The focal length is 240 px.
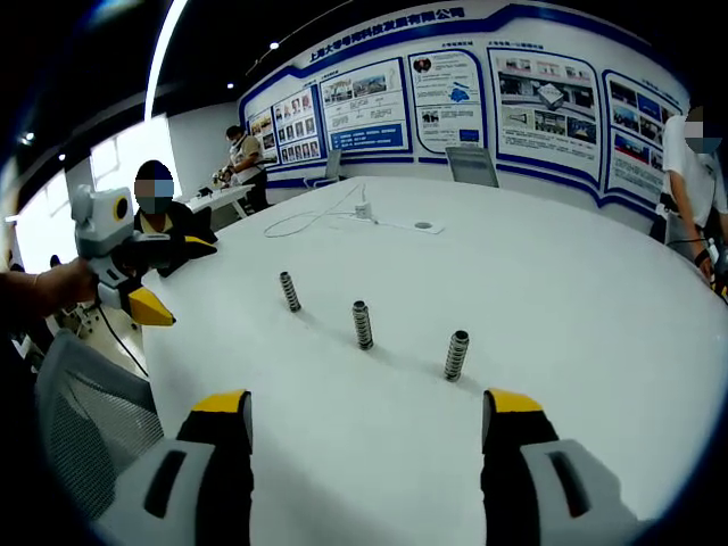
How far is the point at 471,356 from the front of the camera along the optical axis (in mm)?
223

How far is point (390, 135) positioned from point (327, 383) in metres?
2.56

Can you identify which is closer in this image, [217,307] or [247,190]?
[217,307]

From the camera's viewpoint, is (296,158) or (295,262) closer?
(295,262)

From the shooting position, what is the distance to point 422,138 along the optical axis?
1991 mm

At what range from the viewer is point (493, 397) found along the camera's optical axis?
85 millimetres

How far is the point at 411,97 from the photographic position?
1.78 m

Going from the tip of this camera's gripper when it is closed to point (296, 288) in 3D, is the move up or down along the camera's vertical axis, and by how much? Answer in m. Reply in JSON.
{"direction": "up", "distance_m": 0.051}

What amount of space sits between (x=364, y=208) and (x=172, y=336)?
0.51 meters

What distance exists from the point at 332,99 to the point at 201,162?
3.07m

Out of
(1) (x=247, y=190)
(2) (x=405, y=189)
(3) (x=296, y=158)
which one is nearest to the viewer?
(2) (x=405, y=189)

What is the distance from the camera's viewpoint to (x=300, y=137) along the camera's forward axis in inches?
115.82

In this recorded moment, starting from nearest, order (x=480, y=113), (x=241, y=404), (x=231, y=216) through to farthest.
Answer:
(x=241, y=404), (x=480, y=113), (x=231, y=216)

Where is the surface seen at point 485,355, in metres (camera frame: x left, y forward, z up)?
(-0.122, 0.220, -0.077)

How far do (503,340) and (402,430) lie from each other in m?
0.15

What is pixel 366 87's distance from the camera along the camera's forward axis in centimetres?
196.2

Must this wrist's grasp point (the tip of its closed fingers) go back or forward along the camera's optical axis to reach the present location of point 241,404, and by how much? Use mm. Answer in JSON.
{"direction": "back", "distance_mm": 36}

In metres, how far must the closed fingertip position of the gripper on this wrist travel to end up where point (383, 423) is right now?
0.08

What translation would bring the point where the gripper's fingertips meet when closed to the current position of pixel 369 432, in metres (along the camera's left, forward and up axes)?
(0.003, 0.045, -0.064)

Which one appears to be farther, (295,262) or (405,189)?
(405,189)

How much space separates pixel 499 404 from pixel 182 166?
206.59 inches

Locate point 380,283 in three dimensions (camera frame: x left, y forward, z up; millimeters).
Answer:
(-18, 353, -3)

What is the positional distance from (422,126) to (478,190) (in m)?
1.59

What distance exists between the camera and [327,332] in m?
0.28

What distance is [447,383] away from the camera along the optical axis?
20.2 cm

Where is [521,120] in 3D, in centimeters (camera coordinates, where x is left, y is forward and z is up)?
(-125.0, 131.6, 132.0)

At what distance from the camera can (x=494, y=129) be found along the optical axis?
1.52 m
